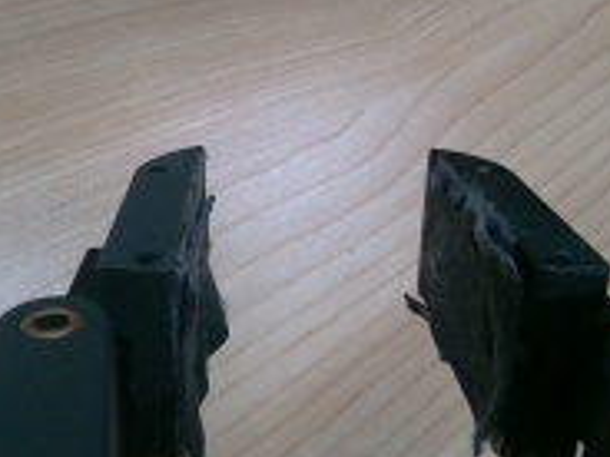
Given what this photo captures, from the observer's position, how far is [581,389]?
8.2cm

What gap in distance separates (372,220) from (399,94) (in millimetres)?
42

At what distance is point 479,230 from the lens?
0.298ft

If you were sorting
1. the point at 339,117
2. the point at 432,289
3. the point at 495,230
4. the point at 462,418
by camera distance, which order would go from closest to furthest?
the point at 495,230
the point at 432,289
the point at 462,418
the point at 339,117

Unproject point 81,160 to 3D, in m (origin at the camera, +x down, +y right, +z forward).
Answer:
(-0.015, -0.049, 0.152)

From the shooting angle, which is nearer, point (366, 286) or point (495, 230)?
point (495, 230)

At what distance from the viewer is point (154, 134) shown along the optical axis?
0.162 m

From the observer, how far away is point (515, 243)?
0.082 meters

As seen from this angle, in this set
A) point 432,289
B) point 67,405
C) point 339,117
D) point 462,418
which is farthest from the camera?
point 339,117

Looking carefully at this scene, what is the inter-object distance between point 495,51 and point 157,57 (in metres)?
0.110

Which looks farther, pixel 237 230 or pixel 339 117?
pixel 339 117

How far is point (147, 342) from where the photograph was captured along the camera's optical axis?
76mm

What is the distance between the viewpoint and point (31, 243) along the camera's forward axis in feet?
0.460

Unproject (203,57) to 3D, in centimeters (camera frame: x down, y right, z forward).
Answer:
(-4.3, -2.6, 17.8)

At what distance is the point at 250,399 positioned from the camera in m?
0.146

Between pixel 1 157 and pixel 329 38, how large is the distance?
0.096 m

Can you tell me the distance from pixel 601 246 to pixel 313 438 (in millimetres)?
108

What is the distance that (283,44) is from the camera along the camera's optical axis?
0.625ft

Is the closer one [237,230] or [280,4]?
[237,230]

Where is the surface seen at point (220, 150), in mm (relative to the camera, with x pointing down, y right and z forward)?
(-18, -20, 168)

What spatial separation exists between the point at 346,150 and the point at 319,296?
0.136ft

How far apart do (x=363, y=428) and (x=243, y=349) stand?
30 millimetres

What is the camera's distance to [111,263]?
75 millimetres
